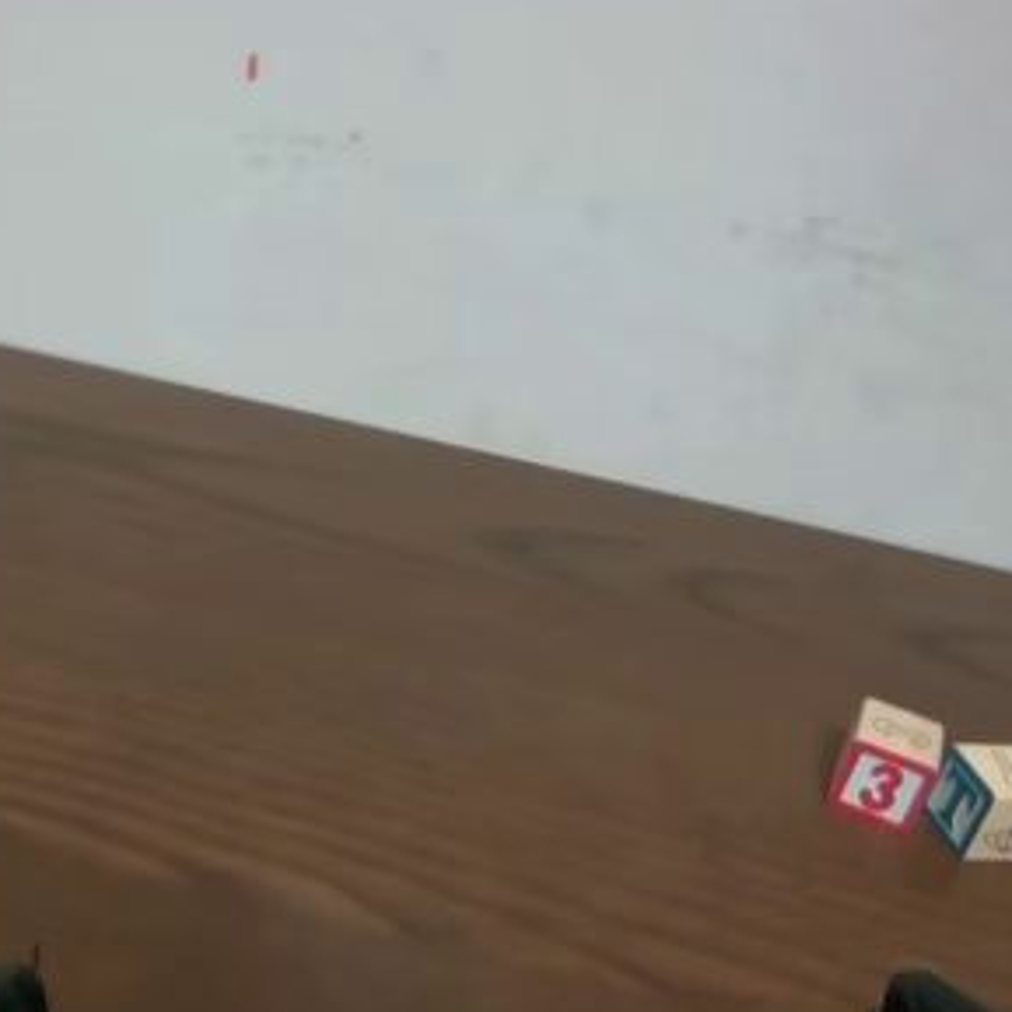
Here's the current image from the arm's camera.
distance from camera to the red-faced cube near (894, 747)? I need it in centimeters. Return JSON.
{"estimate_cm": 39.1}
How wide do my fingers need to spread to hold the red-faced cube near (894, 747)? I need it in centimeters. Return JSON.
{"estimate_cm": 3.1}
